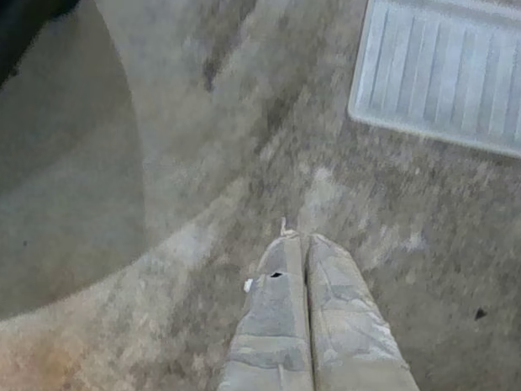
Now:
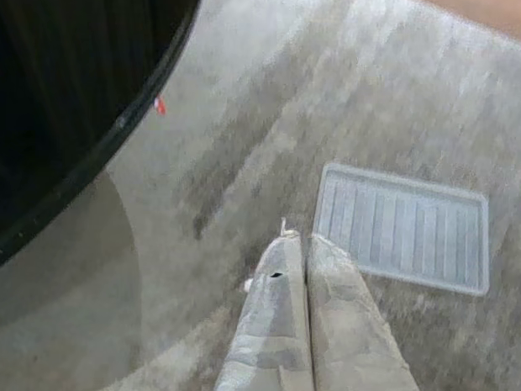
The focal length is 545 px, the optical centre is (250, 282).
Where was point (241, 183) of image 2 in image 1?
[264, 11]
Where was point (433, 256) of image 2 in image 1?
[504, 111]
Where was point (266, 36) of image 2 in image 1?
out of view
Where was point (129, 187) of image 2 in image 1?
[121, 19]
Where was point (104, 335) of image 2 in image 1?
[102, 215]
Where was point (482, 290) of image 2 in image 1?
out of view
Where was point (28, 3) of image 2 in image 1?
out of view
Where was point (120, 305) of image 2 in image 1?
[118, 178]
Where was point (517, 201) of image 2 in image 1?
out of view
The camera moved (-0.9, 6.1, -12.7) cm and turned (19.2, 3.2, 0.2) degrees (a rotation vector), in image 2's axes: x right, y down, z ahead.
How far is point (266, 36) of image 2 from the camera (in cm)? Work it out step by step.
Match in image 1: out of view, so can't triangulate
Estimated depth ≈ 102.6 cm
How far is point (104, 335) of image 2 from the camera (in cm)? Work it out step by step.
Match in image 1: (102, 215)
Lens distortion: small
Without the rotation = (102, 215) rotated by (-19.2, -3.2, -0.2) degrees = (66, 401)
Disparity in y = 401 − 335 = 66 px
Pixels from centre = 401 − 282 = 119 px
Depth = (focal length × move down − pixels from centre × move ahead) / disparity = (545 × 6.1 − 119 × (-12.7)) / 66 = (3324.5 − (-1511.3)) / 66 = 4835.8 / 66 = 73.3 cm
